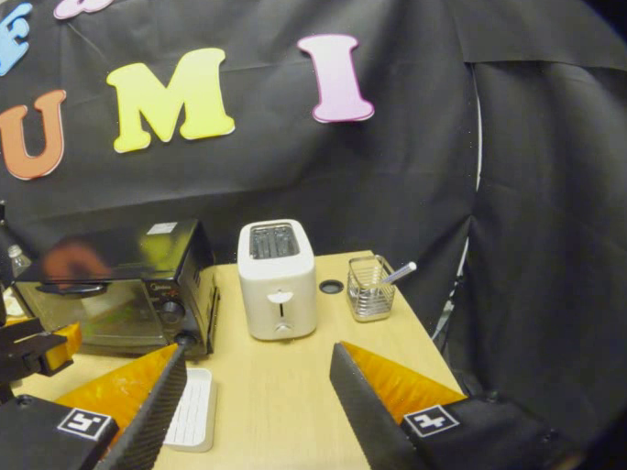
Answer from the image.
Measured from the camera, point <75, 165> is six hundred eighteen millimetres away.
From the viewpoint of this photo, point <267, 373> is three hundred ninety-three millimetres away.
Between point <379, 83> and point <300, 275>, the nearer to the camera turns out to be point <300, 275>.
